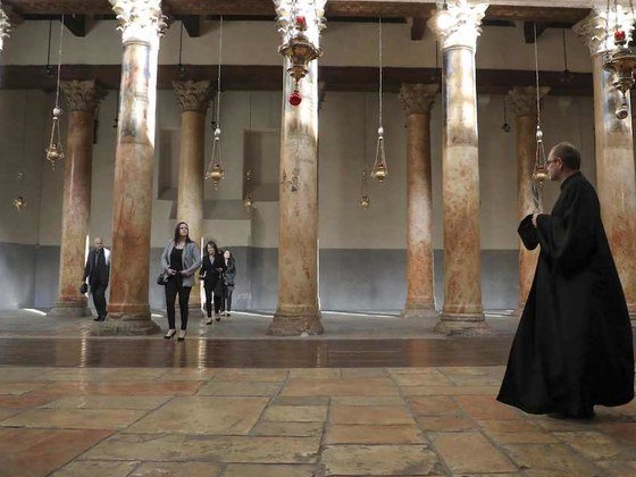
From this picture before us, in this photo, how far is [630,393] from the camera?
3.15 metres

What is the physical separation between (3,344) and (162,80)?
9.58 metres

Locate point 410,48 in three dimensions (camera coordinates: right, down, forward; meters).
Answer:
(2.39, -4.91, 13.86)

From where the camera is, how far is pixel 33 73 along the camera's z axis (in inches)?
557

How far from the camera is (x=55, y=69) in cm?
1395

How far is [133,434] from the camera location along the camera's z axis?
2829 mm

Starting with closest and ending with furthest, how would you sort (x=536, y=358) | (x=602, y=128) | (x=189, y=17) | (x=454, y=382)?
(x=536, y=358) → (x=454, y=382) → (x=602, y=128) → (x=189, y=17)

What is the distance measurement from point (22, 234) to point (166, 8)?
10.4 metres

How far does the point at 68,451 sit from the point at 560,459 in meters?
2.30

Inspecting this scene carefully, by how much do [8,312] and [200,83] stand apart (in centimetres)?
811

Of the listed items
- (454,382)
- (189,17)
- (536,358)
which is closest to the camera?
(536,358)

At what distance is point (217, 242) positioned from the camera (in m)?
17.5

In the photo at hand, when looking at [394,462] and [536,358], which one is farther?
[536,358]

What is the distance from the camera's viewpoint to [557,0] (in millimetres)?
10134

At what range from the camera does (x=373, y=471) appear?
2273mm

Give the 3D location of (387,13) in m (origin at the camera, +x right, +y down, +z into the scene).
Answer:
(1.34, -4.33, 10.32)

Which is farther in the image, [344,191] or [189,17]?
[344,191]

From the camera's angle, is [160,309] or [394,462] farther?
[160,309]

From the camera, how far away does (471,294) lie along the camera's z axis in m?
9.45

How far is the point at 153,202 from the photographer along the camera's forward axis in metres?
17.7

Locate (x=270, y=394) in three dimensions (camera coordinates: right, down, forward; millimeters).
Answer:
(-351, 1162, 3974)

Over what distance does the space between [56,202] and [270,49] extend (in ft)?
30.5

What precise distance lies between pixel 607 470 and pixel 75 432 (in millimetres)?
2610
